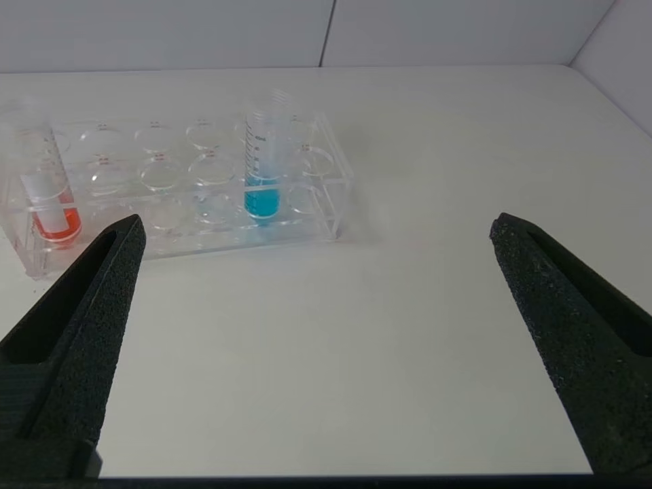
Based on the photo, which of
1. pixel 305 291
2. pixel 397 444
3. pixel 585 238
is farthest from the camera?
pixel 585 238

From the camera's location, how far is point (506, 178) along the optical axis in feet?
1.639

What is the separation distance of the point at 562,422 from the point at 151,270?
329mm

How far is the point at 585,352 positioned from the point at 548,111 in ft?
1.997

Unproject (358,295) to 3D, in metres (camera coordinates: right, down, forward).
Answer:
(0.026, 0.042, 0.364)

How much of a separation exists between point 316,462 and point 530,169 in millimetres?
406

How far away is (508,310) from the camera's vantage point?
0.389m

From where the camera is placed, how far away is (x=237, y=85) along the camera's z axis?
491 mm

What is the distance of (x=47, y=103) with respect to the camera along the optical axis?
41.0cm

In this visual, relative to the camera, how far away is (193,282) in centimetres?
33.6

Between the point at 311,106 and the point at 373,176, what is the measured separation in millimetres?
118

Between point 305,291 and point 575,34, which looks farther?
point 575,34

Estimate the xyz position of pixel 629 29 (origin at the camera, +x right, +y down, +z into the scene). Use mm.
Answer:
(390, -277, 595)

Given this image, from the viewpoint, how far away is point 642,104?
23.55 inches

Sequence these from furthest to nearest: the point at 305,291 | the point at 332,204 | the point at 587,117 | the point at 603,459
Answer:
1. the point at 587,117
2. the point at 332,204
3. the point at 305,291
4. the point at 603,459

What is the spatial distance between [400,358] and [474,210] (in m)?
0.193

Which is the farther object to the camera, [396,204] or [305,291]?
[396,204]

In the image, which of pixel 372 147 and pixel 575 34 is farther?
pixel 575 34

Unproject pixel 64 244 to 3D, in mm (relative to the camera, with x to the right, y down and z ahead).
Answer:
(-190, 0, 301)

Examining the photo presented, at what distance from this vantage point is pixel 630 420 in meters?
0.074

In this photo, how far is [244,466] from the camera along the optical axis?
0.269 metres

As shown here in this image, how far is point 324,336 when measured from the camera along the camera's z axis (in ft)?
1.097

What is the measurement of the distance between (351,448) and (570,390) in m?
0.230
